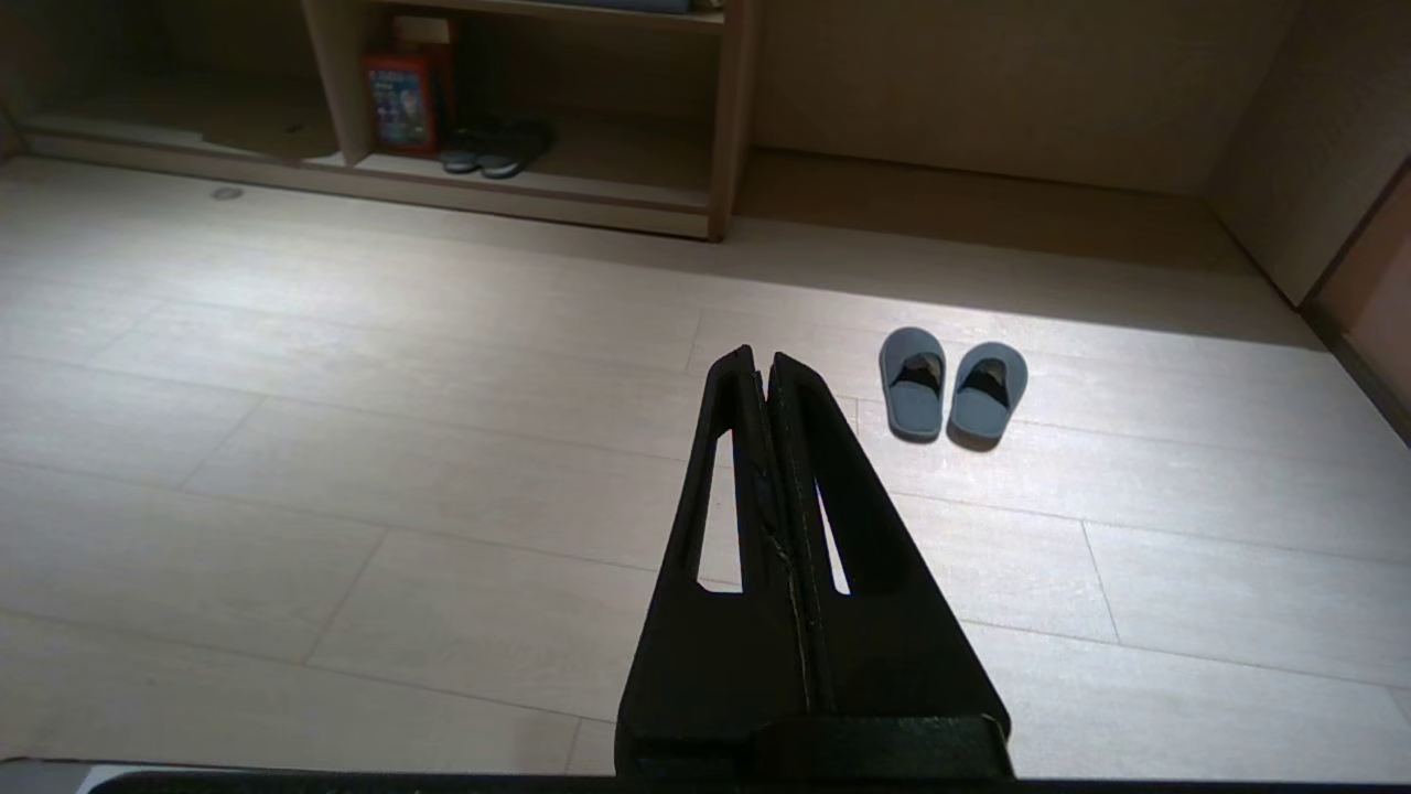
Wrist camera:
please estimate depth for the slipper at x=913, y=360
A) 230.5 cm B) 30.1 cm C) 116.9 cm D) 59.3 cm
C

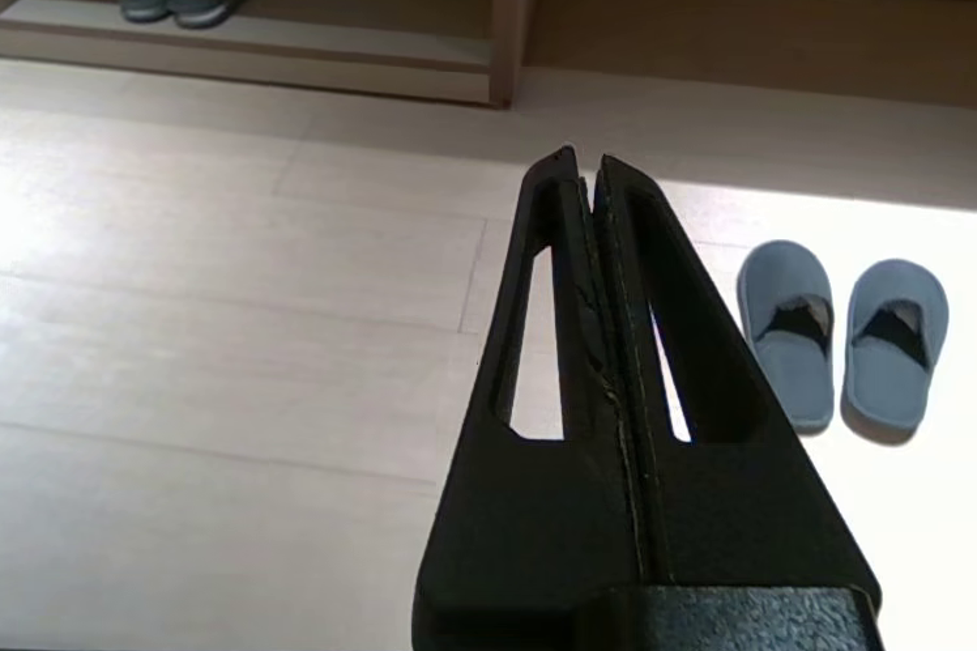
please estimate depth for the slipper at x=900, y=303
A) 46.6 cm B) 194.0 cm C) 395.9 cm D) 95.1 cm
D

